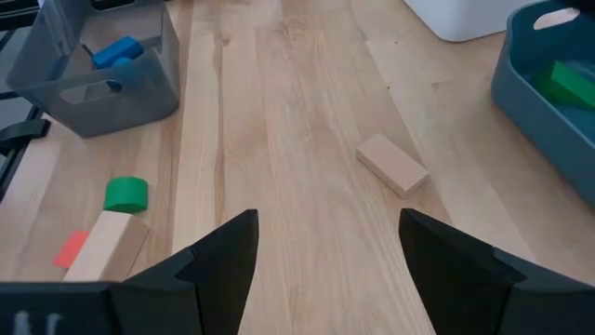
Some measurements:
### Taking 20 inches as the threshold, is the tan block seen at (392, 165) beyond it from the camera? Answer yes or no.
no

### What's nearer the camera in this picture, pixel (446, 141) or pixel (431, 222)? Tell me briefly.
That's pixel (431, 222).

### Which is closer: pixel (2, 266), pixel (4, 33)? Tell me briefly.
Pixel (2, 266), I think.

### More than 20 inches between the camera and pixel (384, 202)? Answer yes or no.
no

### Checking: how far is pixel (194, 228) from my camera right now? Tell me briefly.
Looks like 10.5 inches.

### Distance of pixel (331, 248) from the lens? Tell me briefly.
I'd estimate 9.5 inches.

